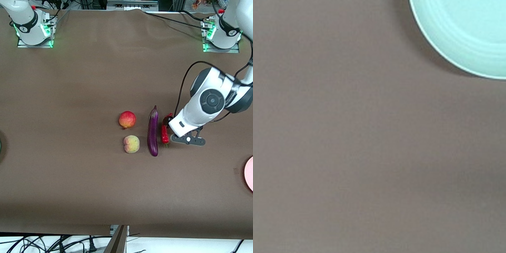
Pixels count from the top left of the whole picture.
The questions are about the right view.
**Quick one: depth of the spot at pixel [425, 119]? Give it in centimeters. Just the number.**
58.2

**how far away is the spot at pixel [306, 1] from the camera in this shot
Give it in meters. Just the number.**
0.530

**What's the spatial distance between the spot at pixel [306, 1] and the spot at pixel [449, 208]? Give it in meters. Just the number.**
0.307

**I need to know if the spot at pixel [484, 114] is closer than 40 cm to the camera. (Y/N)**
N

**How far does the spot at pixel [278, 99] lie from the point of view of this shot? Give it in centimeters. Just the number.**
56.2

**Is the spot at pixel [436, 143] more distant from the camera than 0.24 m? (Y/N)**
Y

